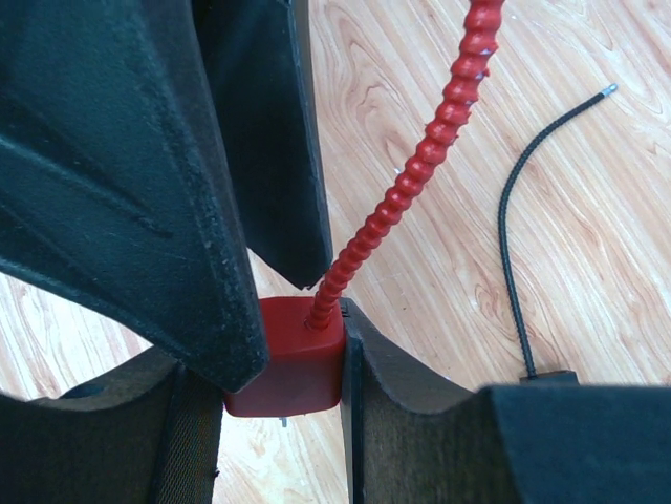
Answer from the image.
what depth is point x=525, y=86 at 35.9cm
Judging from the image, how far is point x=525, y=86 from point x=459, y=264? 15.2cm
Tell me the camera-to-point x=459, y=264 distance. 33.1cm
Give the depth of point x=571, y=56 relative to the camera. 36.7cm
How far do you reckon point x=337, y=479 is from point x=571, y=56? 36.4cm
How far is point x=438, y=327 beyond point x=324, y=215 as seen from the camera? 20.5cm
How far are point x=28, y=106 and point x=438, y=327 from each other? 29.3cm
